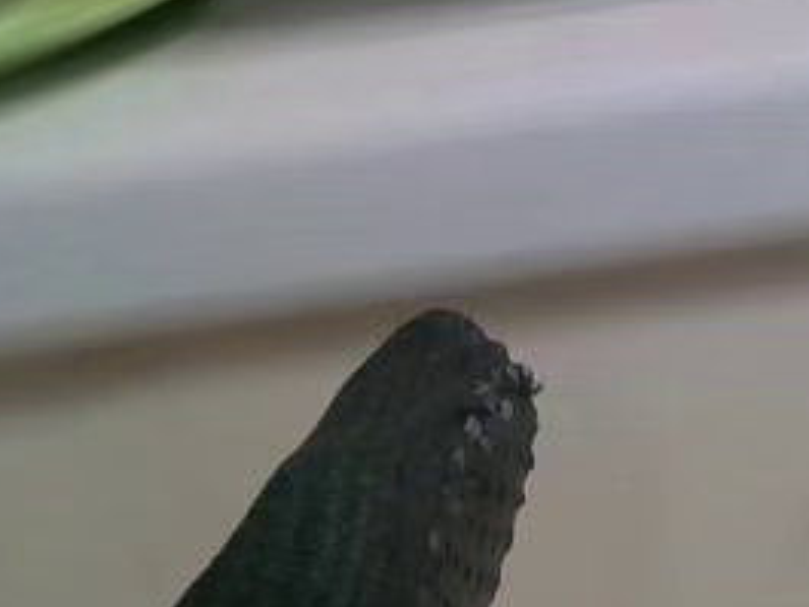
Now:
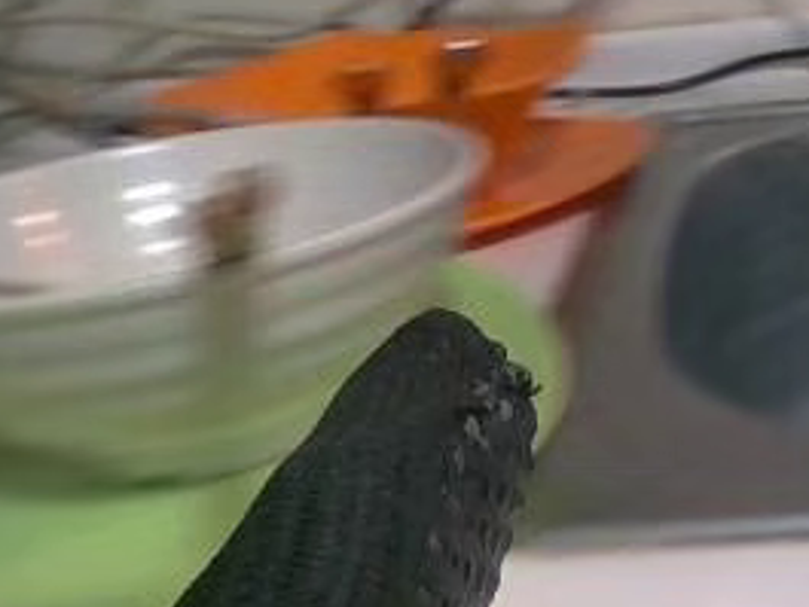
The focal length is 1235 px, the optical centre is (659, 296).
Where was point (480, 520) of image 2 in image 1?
on the gripper
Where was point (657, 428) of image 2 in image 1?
out of view
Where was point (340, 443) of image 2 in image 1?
on the gripper
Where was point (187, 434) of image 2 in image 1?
out of view
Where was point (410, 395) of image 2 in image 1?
on the gripper
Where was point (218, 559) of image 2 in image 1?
on the gripper
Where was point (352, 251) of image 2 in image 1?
out of view
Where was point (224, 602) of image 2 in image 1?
on the gripper
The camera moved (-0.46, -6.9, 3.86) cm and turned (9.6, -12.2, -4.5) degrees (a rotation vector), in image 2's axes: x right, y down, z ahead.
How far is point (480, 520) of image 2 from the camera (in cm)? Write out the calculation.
In image 1: it moves with the camera, so can't triangulate
Estimated depth ≈ 8.7 cm
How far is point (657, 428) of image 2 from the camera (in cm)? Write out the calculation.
In image 1: out of view, so can't triangulate
Estimated depth ≈ 33.0 cm
